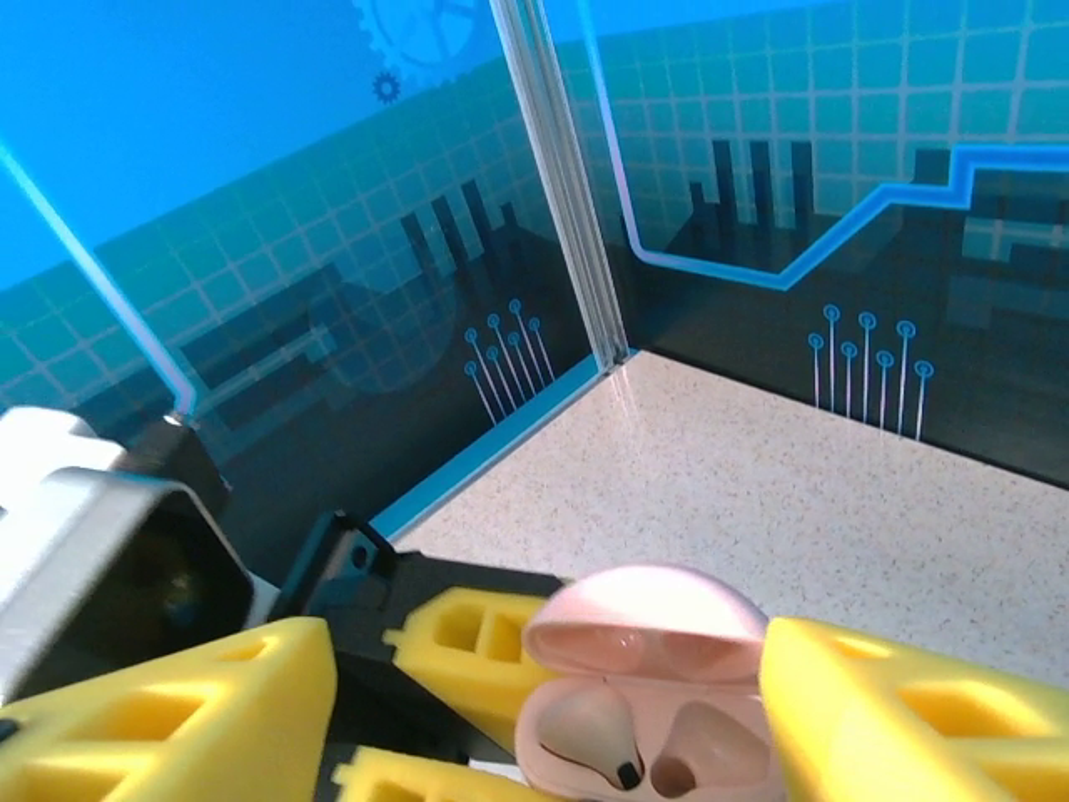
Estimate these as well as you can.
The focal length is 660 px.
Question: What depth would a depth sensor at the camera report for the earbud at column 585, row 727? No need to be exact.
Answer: 12 cm

